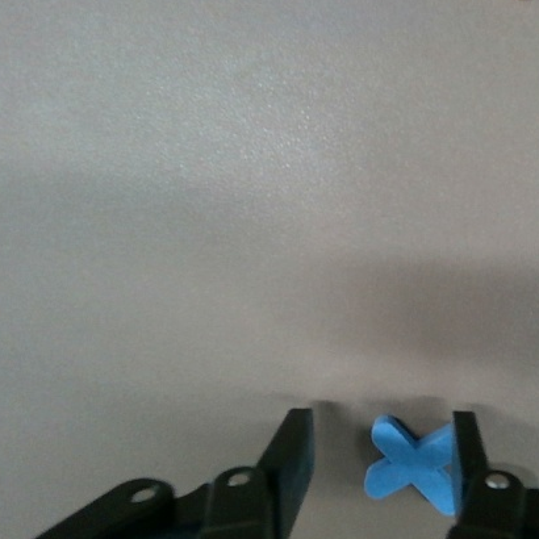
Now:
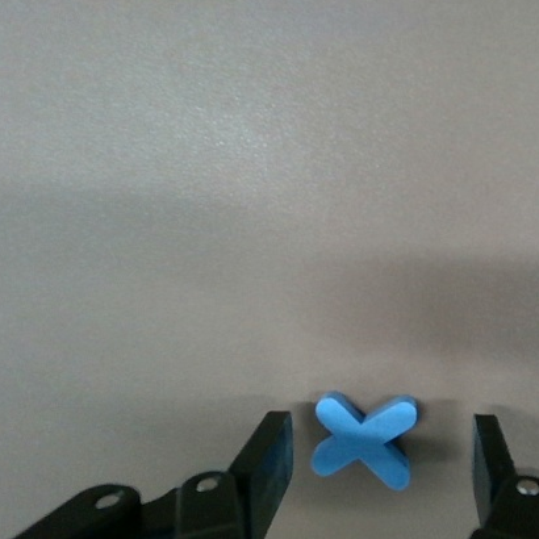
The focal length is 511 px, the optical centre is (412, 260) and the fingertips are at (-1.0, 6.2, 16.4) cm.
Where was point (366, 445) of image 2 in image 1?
[419, 471]
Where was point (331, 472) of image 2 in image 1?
[384, 495]
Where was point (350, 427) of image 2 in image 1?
[405, 452]
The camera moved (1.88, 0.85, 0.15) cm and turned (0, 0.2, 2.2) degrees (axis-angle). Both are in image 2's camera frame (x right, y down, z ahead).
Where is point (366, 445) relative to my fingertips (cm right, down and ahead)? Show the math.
Same point in image 1: (419, 471)
Lens distortion: small
Without the rotation = (419, 471) rotated by (0, -0.2, -2.2) degrees = (425, 471)
Parallax in x = 425 - 366 = 59 px
Pixels from centre = 425 - 412 = 13 px
Depth = (focal length · move right - pixels from centre · move ahead) / parallax = (511 · 1.88 - 13 · 0.15) / 59 = (960.68 - 1.95) / 59 = 958.73 / 59 = 16.2 cm
Right of the camera = (x - centre x) · depth / focal length = (366 - 412) · 16.2 / 511 = -1.5 cm
Down from the camera = (y - centre y) · depth / focal length = (445 - 260) · 16.2 / 511 = 5.9 cm
From the fingertips = (right, down, depth) - fingertips = (-1.5, 5.9, 16.2) - (-1.0, 6.2, 16.4) = (-0.5, -0.3, -0.2) cm
Between the fingers? yes
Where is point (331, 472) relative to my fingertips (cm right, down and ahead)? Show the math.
Same point in image 1: (384, 495)
Lens distortion: small
Without the rotation = (384, 495) rotated by (0, -0.2, -2.2) degrees = (391, 496)
Parallax in x = 391 - 331 = 60 px
Pixels from centre = 391 - 412 = -21 px
Depth = (focal length · move right - pixels from centre · move ahead) / parallax = (511 · 1.88 - (-21) · 0.15) / 60 = (960.68 - (-3.15)) / 60 = 963.83 / 60 = 16.1 cm
Right of the camera = (x - centre x) · depth / focal length = (331 - 412) · 16.1 / 511 = -2.6 cm
Down from the camera = (y - centre y) · depth / focal length = (472 - 260) · 16.1 / 511 = 6.7 cm
From the fingertips = (right, down, depth) - fingertips = (-2.6, 6.7, 16.1) - (-1.0, 6.2, 16.4) = (-1.6, 0.5, -0.3) cm
Between the fingers? yes
